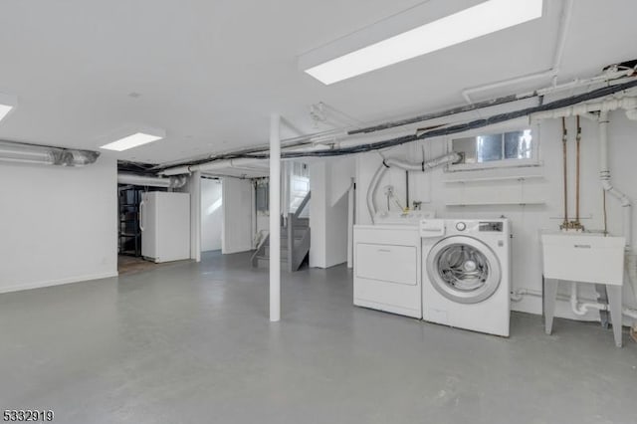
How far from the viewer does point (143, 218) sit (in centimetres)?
751

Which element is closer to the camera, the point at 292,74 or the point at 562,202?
the point at 292,74

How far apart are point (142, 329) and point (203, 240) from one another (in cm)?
646

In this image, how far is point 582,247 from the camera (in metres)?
2.68

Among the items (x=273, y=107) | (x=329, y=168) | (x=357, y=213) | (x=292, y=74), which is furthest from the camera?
(x=329, y=168)

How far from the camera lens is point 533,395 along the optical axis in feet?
6.42

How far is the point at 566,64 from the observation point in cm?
222

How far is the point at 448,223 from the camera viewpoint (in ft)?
10.4

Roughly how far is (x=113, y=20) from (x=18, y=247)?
512 centimetres

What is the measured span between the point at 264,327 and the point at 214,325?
1.78ft

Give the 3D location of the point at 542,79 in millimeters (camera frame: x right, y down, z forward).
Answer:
(1841, -1090, 2438)

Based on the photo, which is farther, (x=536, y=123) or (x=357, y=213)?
(x=357, y=213)

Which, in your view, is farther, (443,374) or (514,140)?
(514,140)

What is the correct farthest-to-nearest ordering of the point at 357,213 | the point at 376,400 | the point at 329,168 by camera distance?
the point at 329,168 > the point at 357,213 > the point at 376,400

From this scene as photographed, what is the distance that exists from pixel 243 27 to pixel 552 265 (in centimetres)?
328

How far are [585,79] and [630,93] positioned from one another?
1.56 ft

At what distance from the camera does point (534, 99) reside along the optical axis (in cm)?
296

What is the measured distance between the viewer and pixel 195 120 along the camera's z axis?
367cm

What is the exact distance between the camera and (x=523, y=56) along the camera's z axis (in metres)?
2.11

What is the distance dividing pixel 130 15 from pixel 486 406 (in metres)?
3.11

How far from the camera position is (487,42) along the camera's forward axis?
1.94 meters

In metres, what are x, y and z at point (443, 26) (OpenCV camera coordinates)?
(0.72, -1.07, 1.72)

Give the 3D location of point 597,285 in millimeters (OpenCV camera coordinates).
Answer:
(2897, 759, 3084)
